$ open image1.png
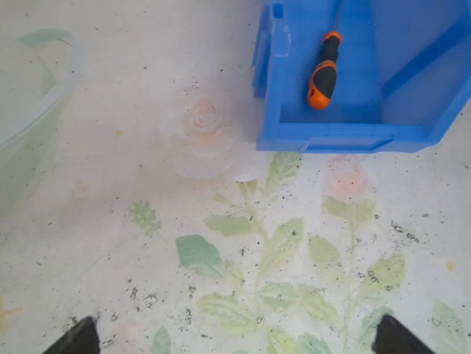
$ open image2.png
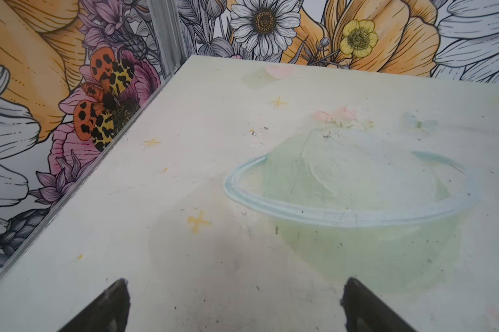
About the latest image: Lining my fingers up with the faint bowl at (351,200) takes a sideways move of 12.3 centimetres to the right.
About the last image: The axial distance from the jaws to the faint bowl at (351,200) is 13.2 centimetres.
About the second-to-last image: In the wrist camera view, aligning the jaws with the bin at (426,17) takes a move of 16.7 centimetres to the right and 9.2 centimetres up.
